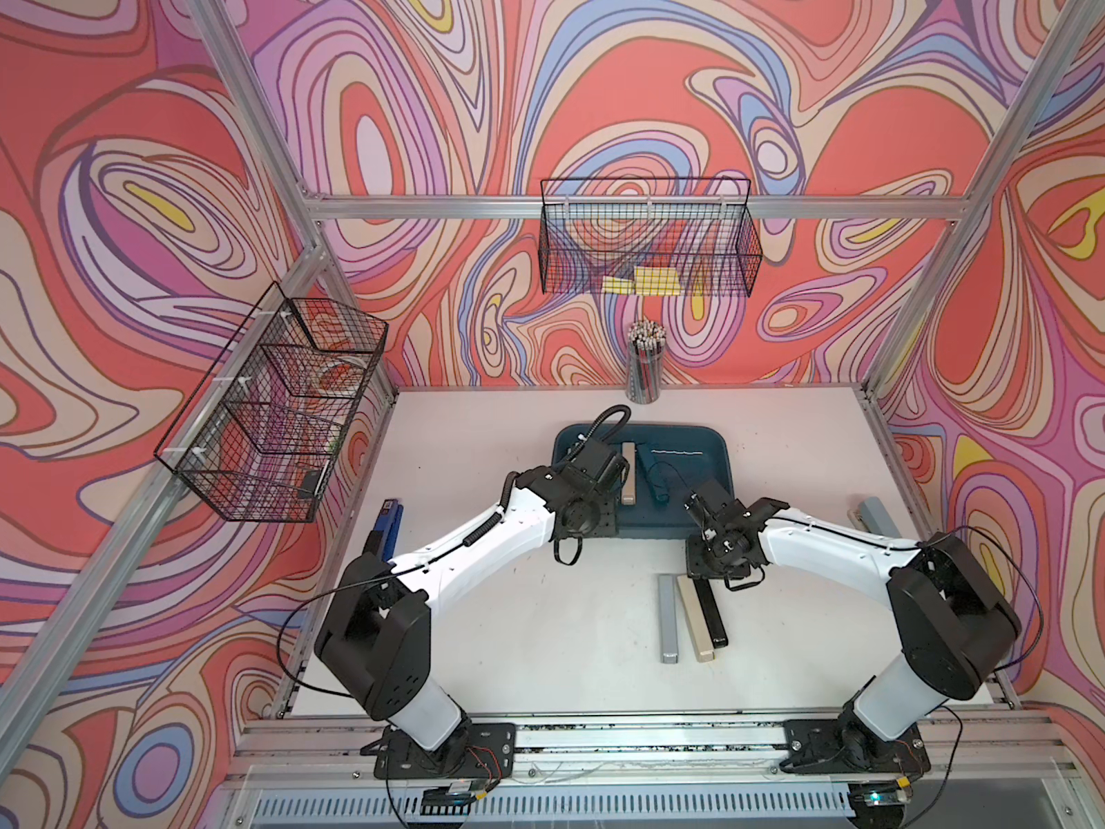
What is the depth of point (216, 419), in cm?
67.6
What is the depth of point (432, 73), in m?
0.775
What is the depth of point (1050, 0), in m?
0.711
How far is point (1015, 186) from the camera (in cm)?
83.0
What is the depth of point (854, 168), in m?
0.897
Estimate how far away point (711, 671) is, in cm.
82.2
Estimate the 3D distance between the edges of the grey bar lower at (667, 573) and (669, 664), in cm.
14.7
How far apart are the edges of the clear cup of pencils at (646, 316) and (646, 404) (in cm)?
20.6
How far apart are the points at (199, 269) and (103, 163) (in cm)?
15.0
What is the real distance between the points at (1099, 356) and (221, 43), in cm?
128.2
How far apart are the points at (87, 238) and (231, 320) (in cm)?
20.7
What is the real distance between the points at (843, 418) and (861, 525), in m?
0.303
